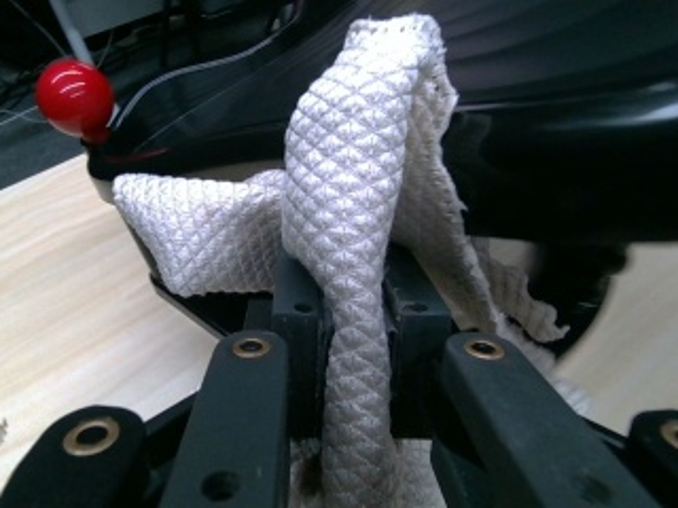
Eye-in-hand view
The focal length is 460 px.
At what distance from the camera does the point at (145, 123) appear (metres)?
0.221 m or so.

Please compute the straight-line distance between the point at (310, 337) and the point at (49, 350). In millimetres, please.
approx 261 mm

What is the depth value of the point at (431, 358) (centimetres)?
About 8.1 cm.

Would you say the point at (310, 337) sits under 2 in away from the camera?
no

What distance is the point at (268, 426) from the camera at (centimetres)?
It's about 5.5 cm away.

